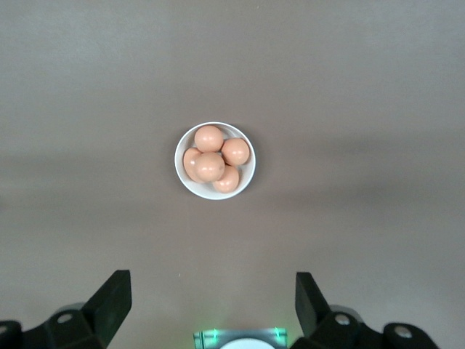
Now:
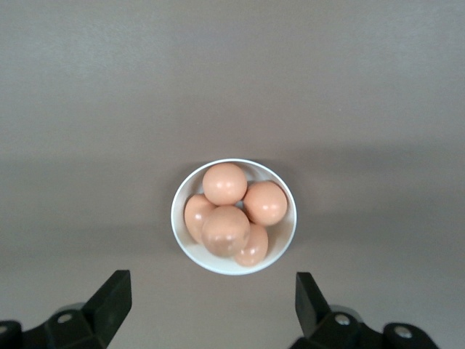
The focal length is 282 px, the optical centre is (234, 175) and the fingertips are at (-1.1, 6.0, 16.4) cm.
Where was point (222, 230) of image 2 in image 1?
[205, 164]
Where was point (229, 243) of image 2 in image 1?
[210, 172]
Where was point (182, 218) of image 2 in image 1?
[182, 163]
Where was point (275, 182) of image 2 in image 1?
[242, 138]
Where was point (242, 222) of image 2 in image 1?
[218, 160]
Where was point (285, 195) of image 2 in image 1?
[248, 146]
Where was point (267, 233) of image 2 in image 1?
[238, 172]
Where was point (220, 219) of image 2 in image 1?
[204, 158]
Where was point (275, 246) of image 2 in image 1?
[243, 180]
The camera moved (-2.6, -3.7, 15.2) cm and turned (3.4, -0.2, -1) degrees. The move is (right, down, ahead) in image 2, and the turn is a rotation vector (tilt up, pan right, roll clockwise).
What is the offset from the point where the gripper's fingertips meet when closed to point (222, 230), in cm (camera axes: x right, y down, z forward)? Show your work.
Match in image 1: (205, 164)
Lens distortion: small
With the camera's turn undone = (205, 164) rotated by (-3.4, 0.2, 1) degrees = (206, 180)
Disparity in y = 180 - 230 = -50 px
Pixels from centre = 180 - 175 = 5 px
Depth = (focal length * move down - pixels from centre * move ahead) / disparity = (282 * (-3.7) - 5 * 15.2) / (-50) = (-1043.4 - 76) / (-50) = -1119.4 / (-50) = 22.4 cm
Right of the camera = (x - centre x) * depth / focal length = (222 - 234) * 22.4 / 282 = -1.0 cm
Down from the camera = (y - centre y) * depth / focal length = (230 - 175) * 22.4 / 282 = 4.4 cm
Offset = (right, down, depth) - fingertips = (-1.0, 4.4, 22.4) - (-1.1, 6.0, 16.4) = (0.1, -1.6, 6.0) cm
Between the fingers? no
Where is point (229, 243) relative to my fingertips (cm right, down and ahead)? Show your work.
Match in image 1: (210, 172)
Lens distortion: small
With the camera's turn undone = (210, 172) rotated by (-3.4, 0.2, 1) degrees = (211, 188)
Disparity in y = 188 - 243 = -55 px
Pixels from centre = 188 - 175 = 13 px
Depth = (focal length * move down - pixels from centre * move ahead) / disparity = (282 * (-3.7) - 13 * 15.2) / (-55) = (-1043.4 - 197.6) / (-55) = -1241 / (-55) = 22.6 cm
Right of the camera = (x - centre x) * depth / focal length = (229 - 234) * 22.6 / 282 = -0.4 cm
Down from the camera = (y - centre y) * depth / focal length = (243 - 175) * 22.6 / 282 = 5.4 cm
Offset = (right, down, depth) - fingertips = (-0.4, 5.4, 22.6) - (-1.1, 6.0, 16.4) = (0.7, -0.6, 6.2) cm
Between the fingers? no
